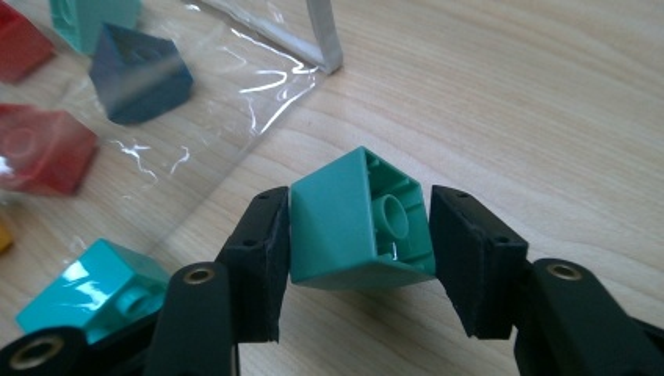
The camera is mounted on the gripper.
For a loop over y counting up from 0 in top-left-origin pixel coordinates, which is reached first, the teal sloped plastic brick at 79,22 or the teal block at 360,246? -> The teal sloped plastic brick
Is the teal block at 360,246 the wrong answer to 'which is more to the right in this image, the teal block at 360,246 or the teal sloped plastic brick at 79,22?' -> No
A robot computes the horizontal offset from the teal block at 360,246 to the teal sloped plastic brick at 79,22 in image pixels, with x increasing rightward. Is that offset positive or negative? -> Negative
With a dark bar growing down from the image's top, would the teal block at 360,246 stay uncovered longer than the teal sloped plastic brick at 79,22? -> Yes
